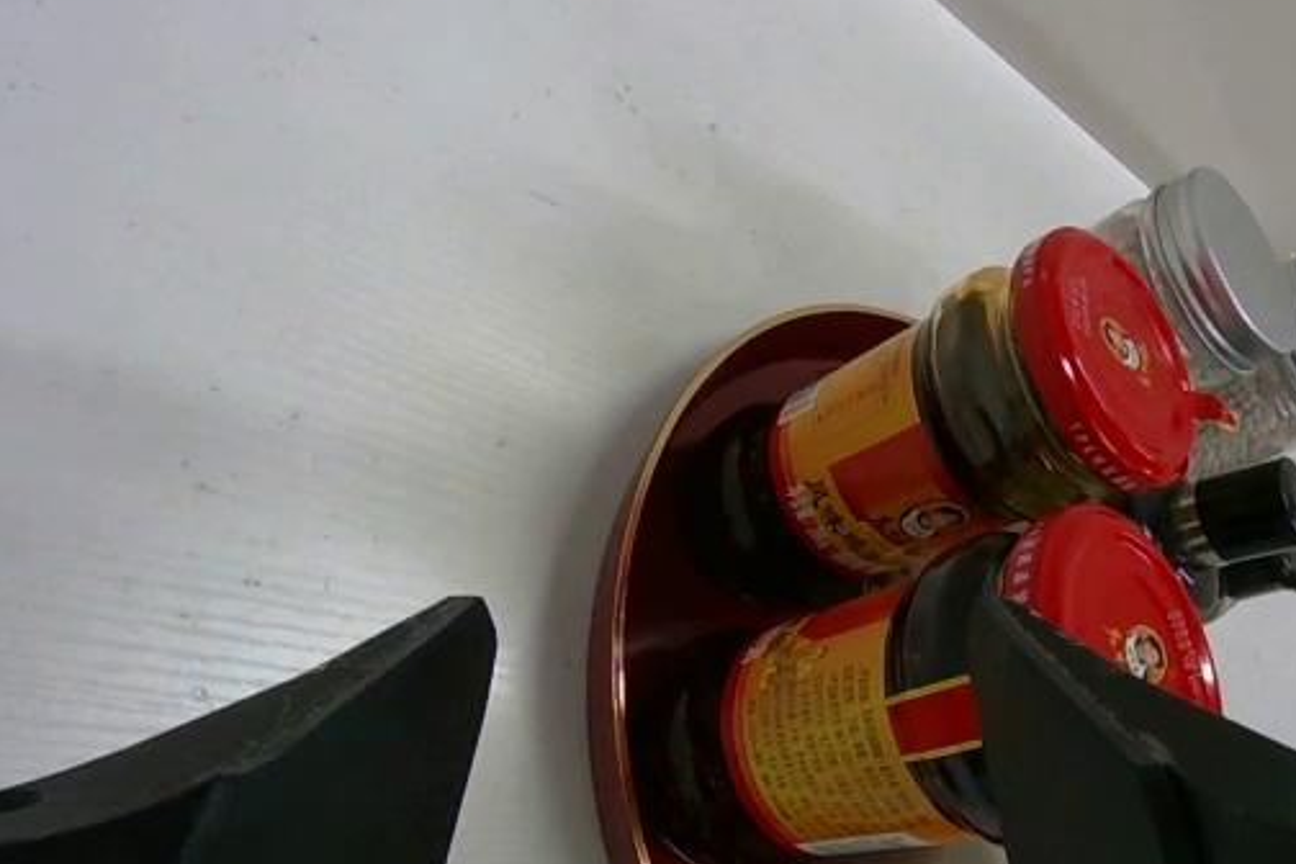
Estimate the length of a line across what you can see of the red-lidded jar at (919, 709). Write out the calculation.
Actual size: about 5.3 cm
Edges: (873, 595), (971, 836)
Size in the image = sqrt((971 - 873)^2 + (836 - 595)^2) = 260 px
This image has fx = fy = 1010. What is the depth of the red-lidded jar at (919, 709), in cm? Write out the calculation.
Depth = focal length * actual size / size in the image = 1010 * 5.3 / 260 = 20.6 cm
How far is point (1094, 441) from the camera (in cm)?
21.7
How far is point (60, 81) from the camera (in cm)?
22.7
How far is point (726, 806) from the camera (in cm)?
23.8
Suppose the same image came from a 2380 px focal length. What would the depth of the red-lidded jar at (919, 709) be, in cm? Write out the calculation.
Depth = focal length * actual size / size in the image = 2380 * 5.3 / 260 = 48.5 cm
